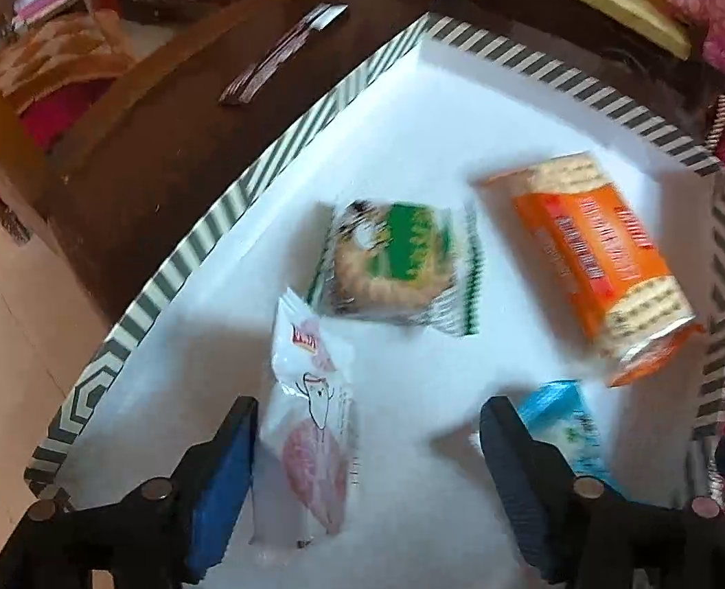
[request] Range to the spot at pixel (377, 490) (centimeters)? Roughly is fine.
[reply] 15
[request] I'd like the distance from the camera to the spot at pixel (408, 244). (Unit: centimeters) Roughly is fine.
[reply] 17
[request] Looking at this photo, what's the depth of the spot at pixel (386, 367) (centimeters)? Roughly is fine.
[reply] 17
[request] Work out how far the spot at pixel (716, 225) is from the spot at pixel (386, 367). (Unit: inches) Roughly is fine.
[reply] 8
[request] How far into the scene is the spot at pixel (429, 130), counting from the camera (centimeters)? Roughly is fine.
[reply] 23
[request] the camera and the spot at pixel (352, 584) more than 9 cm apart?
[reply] Yep.
